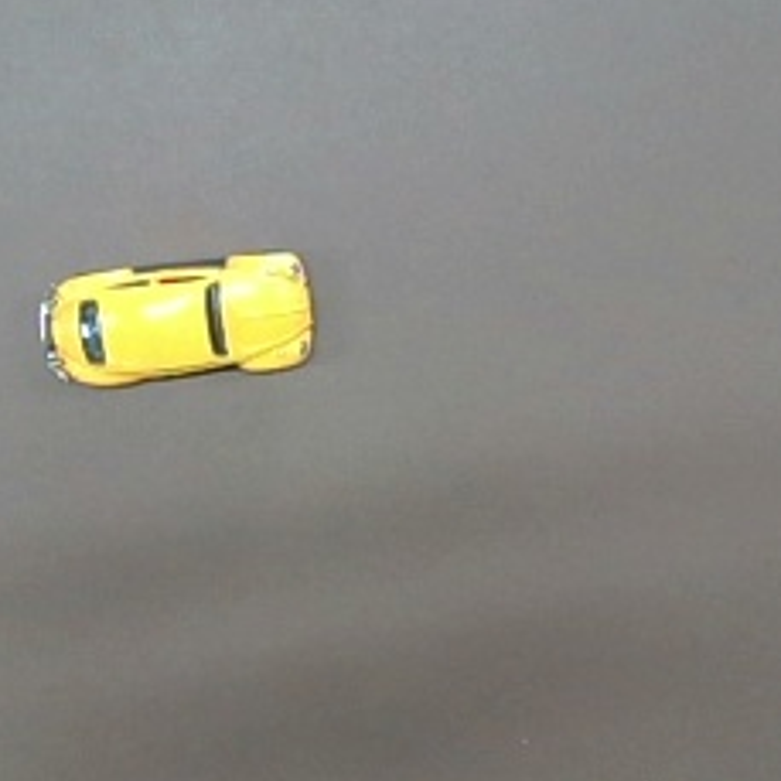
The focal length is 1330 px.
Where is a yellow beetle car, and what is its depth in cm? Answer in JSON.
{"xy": [131, 325], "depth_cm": 52.8}
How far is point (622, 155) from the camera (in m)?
0.549
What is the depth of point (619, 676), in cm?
59.7
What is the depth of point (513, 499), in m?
0.577
